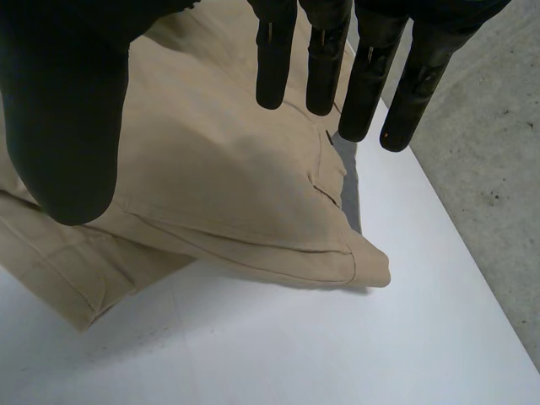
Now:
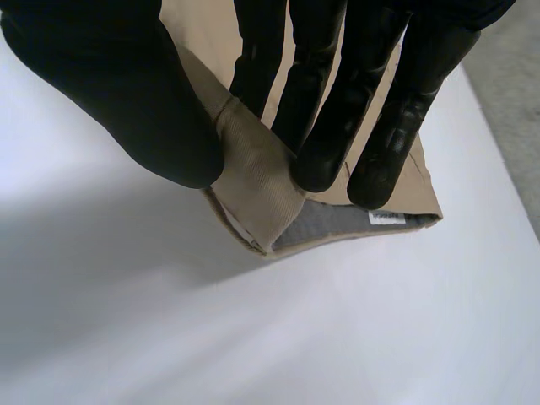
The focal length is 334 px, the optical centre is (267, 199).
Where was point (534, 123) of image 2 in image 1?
[493, 208]
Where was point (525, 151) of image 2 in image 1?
[489, 238]
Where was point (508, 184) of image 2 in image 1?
[477, 277]
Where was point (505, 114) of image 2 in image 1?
[462, 198]
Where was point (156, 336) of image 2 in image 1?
out of view
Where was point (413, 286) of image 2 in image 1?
out of view
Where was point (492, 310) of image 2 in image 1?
out of view
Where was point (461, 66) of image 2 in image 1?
[410, 149]
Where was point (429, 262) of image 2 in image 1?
[391, 393]
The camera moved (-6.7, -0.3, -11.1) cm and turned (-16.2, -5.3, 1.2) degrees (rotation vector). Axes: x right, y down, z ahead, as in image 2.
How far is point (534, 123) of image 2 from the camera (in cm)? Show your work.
In image 1: (493, 208)
Lens distortion: small
With the camera's turn undone = (493, 208) rotated by (16.2, 5.3, -1.2) degrees = (550, 103)
Shift in y = 103 − 123 = -20 px
Pixels from centre = 103 − 199 = -96 px
Depth = (focal length × move down − pixels from centre × move ahead) / shift = (334 × (-0.3) − (-96) × (-11.1)) / (-20) = (-100.2 − 1065.6) / (-20) = -1165.8 / (-20) = 58.3 cm
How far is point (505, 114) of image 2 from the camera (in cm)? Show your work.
In image 1: (462, 198)
Lens distortion: small
With the camera's turn undone = (462, 198) rotated by (16.2, 5.3, -1.2) degrees = (515, 93)
Shift in y = 93 − 114 = -21 px
Pixels from centre = 93 − 199 = -106 px
Depth = (focal length × move down − pixels from centre × move ahead) / shift = (334 × (-0.3) − (-106) × (-11.1)) / (-21) = (-100.2 − 1176.6) / (-21) = -1276.8 / (-21) = 60.8 cm
